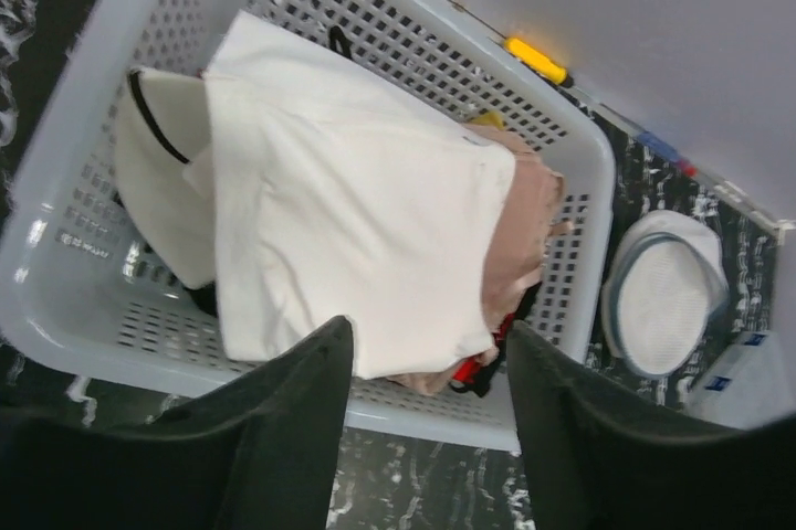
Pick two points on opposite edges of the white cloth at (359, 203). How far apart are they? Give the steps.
Real size ≈ 16.7 cm
Edge pixels: (185, 178), (495, 223)
Size in the image = √((495 - 185)² + (223 - 178)²) = 313 px
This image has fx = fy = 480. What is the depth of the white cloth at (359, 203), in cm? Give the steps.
Depth = focal length × real size / size in the image = 480 × 16.7 / 313 = 25.6 cm
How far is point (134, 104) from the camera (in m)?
0.21
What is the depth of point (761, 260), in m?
0.78
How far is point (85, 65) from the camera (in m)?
0.20
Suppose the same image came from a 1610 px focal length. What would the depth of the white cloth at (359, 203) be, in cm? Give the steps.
Depth = focal length × real size / size in the image = 1610 × 16.7 / 313 = 85.9 cm
